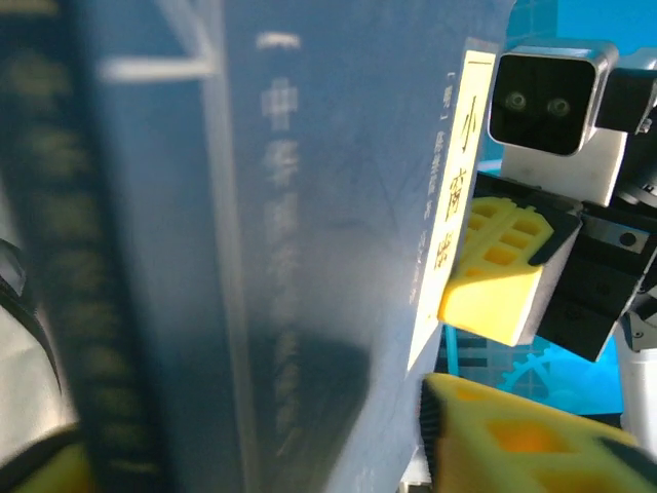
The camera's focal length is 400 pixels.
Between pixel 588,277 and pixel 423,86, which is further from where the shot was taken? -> pixel 588,277
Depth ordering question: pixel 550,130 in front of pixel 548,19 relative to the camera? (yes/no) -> yes
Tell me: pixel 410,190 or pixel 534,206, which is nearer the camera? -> pixel 410,190
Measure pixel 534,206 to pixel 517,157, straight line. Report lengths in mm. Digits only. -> 44
